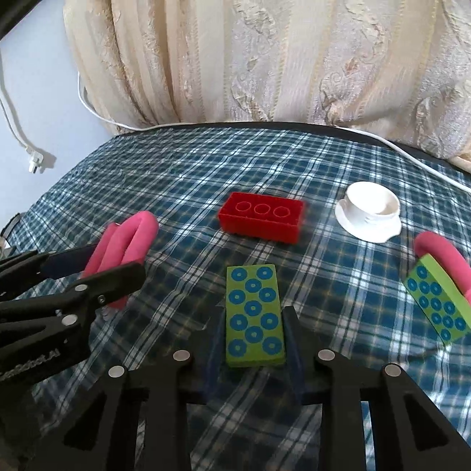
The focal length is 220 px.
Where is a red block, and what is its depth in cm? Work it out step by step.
Pixel: (263, 216)
Endpoints: (219, 210), (301, 222)
Size in the image = √((301 − 219)² + (222 − 210)²) = 83 px
True size ≈ 6.6 cm
Depth = focal length × true size / size in the image = 220 × 6.6 / 83 = 17.5 cm
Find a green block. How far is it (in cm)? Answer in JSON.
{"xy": [255, 342], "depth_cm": 10.6}
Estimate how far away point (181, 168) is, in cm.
28.7
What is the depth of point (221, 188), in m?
0.238
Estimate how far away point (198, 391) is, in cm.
6.3
